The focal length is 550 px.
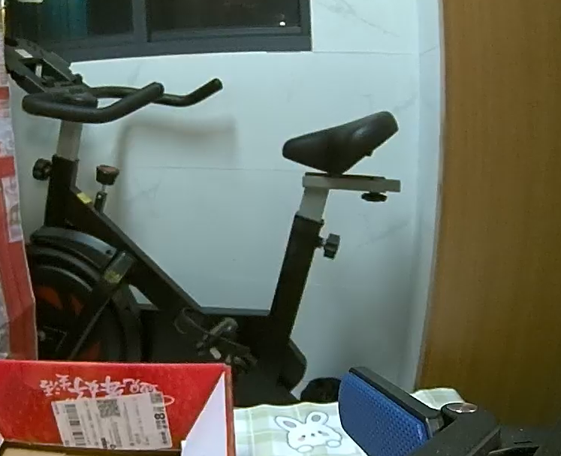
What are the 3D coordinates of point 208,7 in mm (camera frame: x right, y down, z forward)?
(-186, -630, 1513)

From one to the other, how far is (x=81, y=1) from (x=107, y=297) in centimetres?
98.0

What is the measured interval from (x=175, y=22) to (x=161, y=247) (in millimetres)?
657

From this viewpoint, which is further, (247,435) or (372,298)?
(372,298)

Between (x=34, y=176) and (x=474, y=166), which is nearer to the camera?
(x=474, y=166)

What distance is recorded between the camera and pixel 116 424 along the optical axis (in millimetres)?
593

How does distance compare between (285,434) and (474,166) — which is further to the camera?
(474,166)

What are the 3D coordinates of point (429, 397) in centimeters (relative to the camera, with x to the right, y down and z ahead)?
(22.1, 23.7, 76.1)

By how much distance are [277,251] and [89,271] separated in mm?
498

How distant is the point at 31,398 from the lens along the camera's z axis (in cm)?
57.6

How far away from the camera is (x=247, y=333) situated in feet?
4.140

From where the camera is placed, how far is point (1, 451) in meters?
0.576

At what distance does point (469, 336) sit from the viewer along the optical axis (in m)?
0.845

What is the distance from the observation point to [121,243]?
127.8 centimetres

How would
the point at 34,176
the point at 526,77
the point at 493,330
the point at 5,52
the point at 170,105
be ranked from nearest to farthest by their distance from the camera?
the point at 526,77
the point at 493,330
the point at 5,52
the point at 34,176
the point at 170,105

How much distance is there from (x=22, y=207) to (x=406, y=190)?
975 mm

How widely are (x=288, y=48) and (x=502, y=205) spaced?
80.5cm

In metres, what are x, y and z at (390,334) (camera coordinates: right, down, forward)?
(0.310, 0.287, 1.507)

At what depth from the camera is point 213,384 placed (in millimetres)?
597

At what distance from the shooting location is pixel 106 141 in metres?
1.520

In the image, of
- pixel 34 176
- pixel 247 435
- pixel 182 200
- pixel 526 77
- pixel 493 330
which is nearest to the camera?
pixel 247 435

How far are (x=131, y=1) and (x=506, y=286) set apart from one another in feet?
4.280

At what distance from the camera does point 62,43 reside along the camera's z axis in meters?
1.616
